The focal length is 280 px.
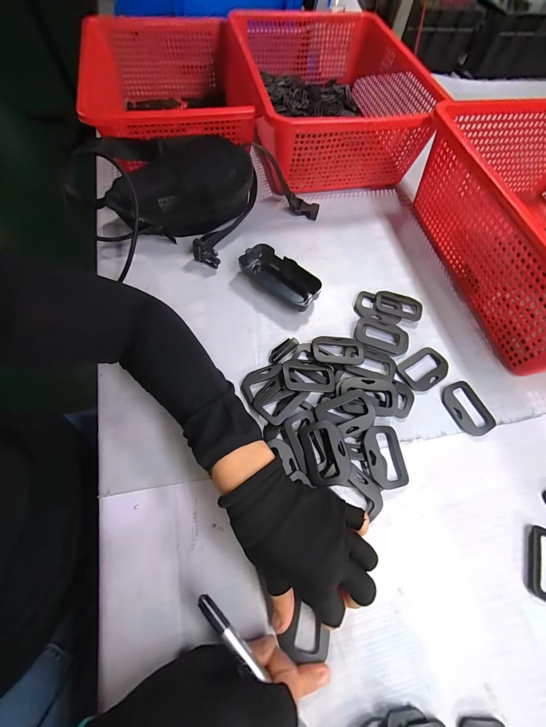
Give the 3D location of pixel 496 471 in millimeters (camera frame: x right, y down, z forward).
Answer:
(236, 114, 299)

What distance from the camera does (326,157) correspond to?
0.409m

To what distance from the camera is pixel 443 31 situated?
0.647 m

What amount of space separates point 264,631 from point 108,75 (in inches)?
32.01

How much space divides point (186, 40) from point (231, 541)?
0.787m

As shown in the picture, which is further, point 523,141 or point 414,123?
point 523,141

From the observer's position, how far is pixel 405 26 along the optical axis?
607mm

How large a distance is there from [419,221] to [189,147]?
1.214ft

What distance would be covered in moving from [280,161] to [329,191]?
107mm

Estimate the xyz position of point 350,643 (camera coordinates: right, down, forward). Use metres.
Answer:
(0.064, 0.231, 0.233)

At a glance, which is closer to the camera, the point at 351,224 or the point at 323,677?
the point at 323,677

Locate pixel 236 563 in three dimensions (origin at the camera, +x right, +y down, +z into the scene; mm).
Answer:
(-32, 177, 250)

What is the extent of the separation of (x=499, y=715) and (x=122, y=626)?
30.3cm

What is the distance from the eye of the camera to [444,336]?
1.200 ft

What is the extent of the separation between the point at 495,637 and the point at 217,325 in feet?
1.299

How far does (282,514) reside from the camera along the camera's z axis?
0.206 meters

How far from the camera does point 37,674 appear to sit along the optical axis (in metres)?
0.313

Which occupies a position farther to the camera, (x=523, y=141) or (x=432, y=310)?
(x=523, y=141)

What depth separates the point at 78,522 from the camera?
13.66 inches

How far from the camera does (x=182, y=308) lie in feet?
1.178

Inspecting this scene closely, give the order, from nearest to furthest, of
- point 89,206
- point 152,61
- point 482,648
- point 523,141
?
point 482,648, point 89,206, point 523,141, point 152,61

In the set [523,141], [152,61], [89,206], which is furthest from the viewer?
[152,61]

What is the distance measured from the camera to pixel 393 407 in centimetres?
30.1
